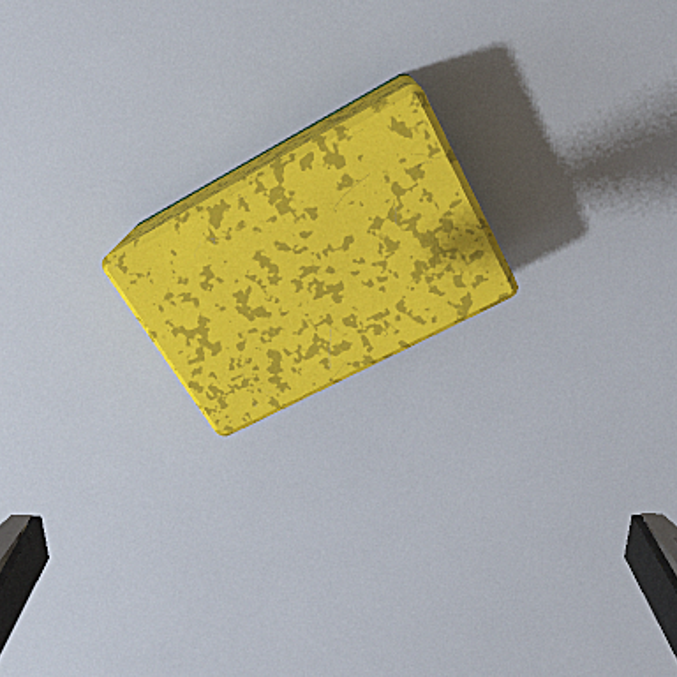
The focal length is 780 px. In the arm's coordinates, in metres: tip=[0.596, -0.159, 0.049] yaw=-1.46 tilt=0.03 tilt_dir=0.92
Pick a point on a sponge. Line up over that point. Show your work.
Sponge: pixel (312, 260)
Where the gripper would land: (341, 311)
Offset right in the image ≈ -0.009 m
Offset up in the image ≈ 0.014 m
Image right, in the arm's axes = (cos(yaw), sin(yaw)) = (cos(-1.46), sin(-1.46)) = (0.111, -0.994)
Image up, in the arm's axes = (-sin(yaw), cos(yaw)) = (0.994, 0.111)
Move = offset right · image right + offset up · image up = -0.009 · (0.111, -0.994) + 0.014 · (0.994, 0.111) = (0.013, 0.010) m
Target = tip + move = (0.596, -0.159) + (0.013, 0.010) = (0.609, -0.149) m
Distance to move = √(0.013² + 0.010²) = 0.016 m
Already lined up (within 0.02 m)? 0.016 < 0.02, so yes
